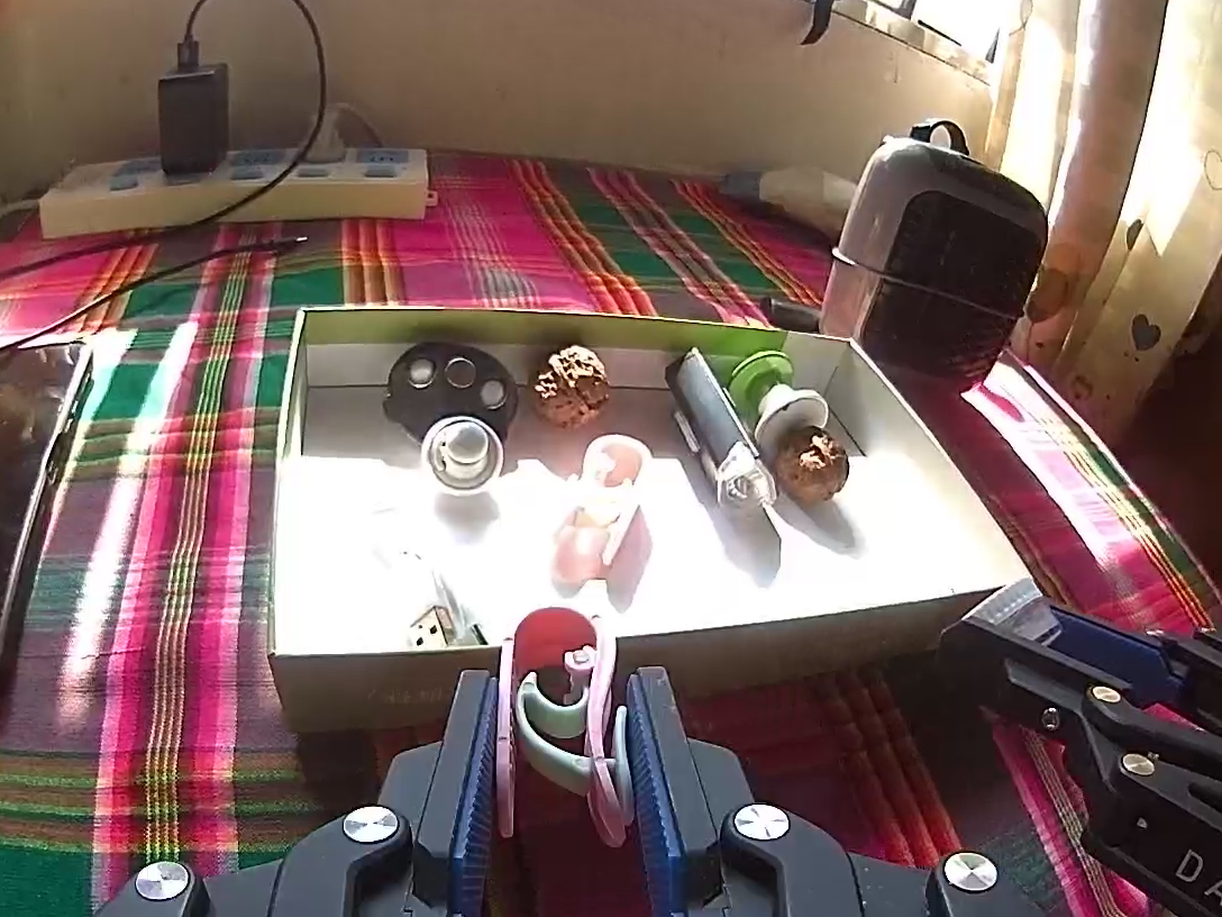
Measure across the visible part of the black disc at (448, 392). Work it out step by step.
Actual span ≈ 4.8 cm
Opposite edges: (385, 392), (519, 392)
Apparent span = 519 - 385 = 134 px
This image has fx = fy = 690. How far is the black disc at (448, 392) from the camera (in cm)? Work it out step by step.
Distance from the camera = focal length · actual span / apparent span = 690 · 4.8 / 134 = 24.7 cm
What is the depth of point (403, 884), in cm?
7.3
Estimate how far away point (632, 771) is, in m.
0.11
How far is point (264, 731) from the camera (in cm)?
16.0
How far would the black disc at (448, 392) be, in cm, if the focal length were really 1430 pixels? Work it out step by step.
Distance from the camera = focal length · actual span / apparent span = 1430 · 4.8 / 134 = 51.2 cm
